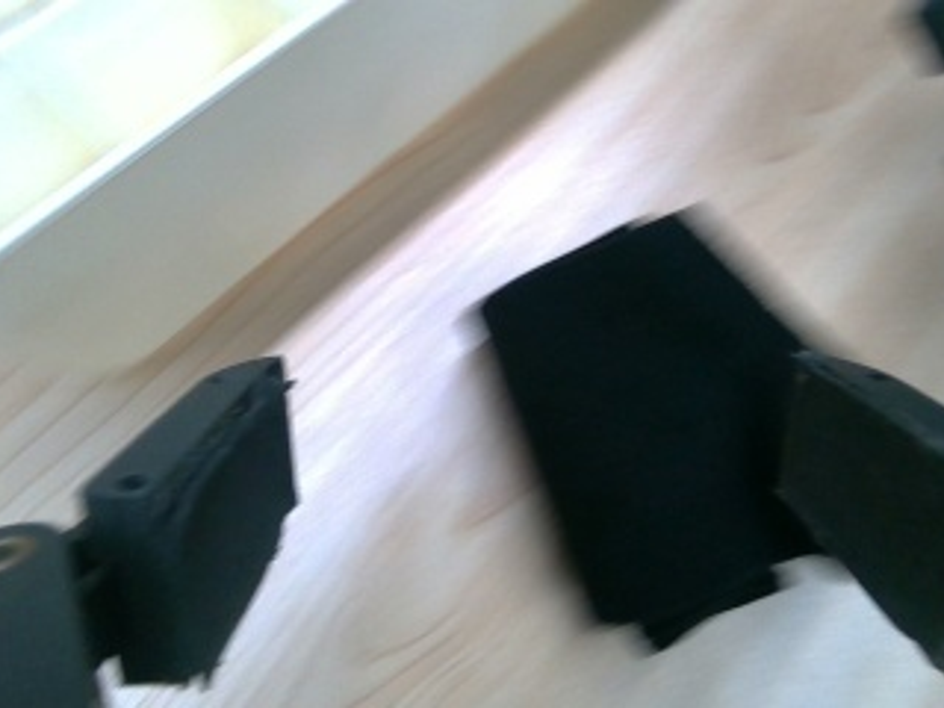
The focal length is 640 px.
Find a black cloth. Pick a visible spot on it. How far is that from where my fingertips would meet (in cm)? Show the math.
Where the fingertips would meet: pixel (527, 396), depth ~ 11.4 cm
Black cloth: pixel (644, 349), depth ~ 17.5 cm
Forward = object depth - fingertip depth = 17.5 - 11.4 = 6.1 cm
Right of the fingertips ~ 3.7 cm
Down from the fingertips ~ -0.9 cm
Straight-line distance = sqrt(forward**2 + right**2 + down**2) = sqrt(6.1**2 + 3.7**2 + (-0.9)**2) = 7.2 cm
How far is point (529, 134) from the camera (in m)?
0.210
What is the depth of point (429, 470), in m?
0.176
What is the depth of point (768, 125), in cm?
21.7
